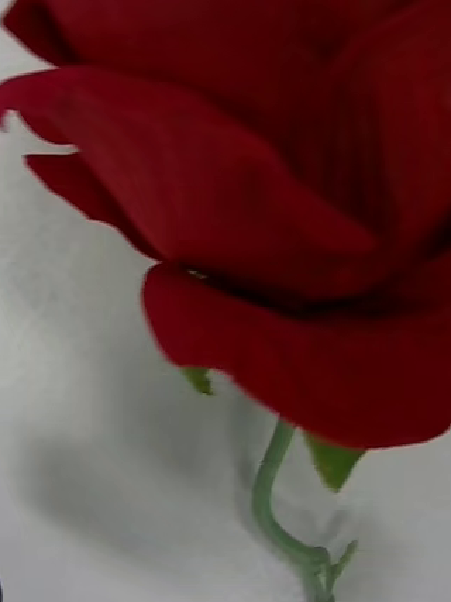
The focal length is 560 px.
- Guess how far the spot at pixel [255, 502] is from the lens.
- 13.7 cm
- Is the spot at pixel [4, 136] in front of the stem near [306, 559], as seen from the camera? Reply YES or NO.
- YES
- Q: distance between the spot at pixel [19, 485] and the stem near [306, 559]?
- 7.3 cm
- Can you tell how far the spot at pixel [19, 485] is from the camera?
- 12.8 cm
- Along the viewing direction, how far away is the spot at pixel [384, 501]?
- 14.3 cm
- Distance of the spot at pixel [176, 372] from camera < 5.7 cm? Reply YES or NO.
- NO
